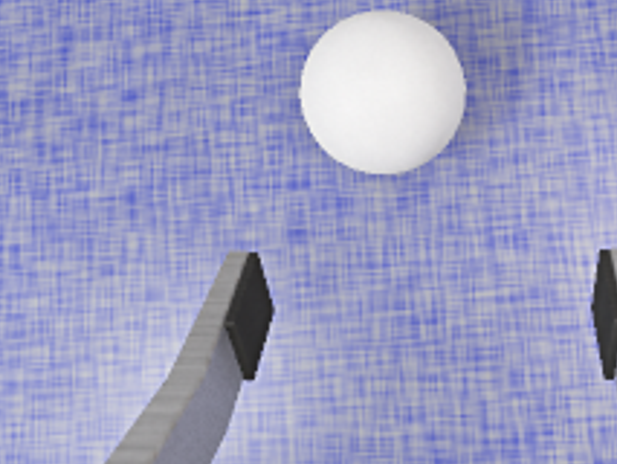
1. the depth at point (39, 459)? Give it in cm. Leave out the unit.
38.5
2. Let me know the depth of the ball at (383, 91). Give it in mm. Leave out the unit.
253
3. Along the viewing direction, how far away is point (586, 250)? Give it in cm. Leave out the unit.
29.5
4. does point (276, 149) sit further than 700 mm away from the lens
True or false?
False.
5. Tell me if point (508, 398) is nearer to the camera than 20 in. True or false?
True.
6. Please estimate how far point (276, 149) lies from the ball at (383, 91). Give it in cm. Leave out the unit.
10.1
